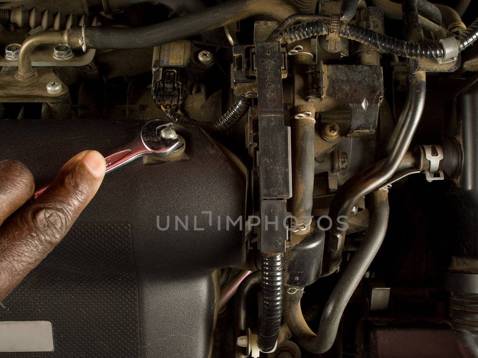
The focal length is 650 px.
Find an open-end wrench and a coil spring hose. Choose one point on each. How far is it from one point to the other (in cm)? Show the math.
Open-end wrench: pixel (142, 146), depth ≈ 35.5 cm
Coil spring hose: pixel (271, 301), depth ≈ 35.4 cm
Gap across the image ≈ 11.0 cm
Depth gap = 35.5 - 35.4 = 0.1 cm
Total distance = √(gap across the image² + depth gap²) = √(11.0² + 0.1²) = 11.0 cm
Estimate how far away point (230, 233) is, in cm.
36.3
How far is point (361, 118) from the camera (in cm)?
36.1
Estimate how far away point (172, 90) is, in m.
0.400
